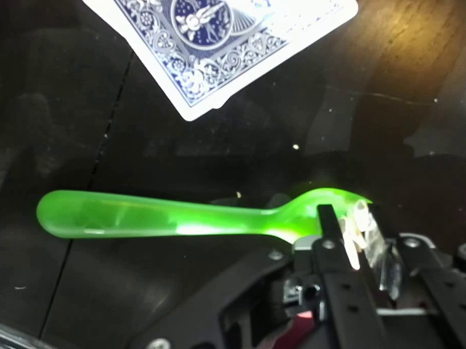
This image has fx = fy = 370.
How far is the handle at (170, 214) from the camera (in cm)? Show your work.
Physical size ≈ 10.3 cm
Endpoints: (36, 214), (273, 214)
Size in the image = 273 - 36 = 237 px
Distance = focal length · physical size / size in the image = 370 · 10.3 / 237 = 16.1 cm
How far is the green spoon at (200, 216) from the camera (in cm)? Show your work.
Physical size ≈ 13.7 cm
Endpoints: (37, 218), (347, 215)
Size in the image = √((347 - 37)² + (218 - 215)²) = 310 px
Distance = focal length · physical size / size in the image = 370 · 13.7 / 310 = 16.4 cm
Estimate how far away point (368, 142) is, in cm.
18.0
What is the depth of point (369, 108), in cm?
17.5
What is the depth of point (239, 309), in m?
0.10
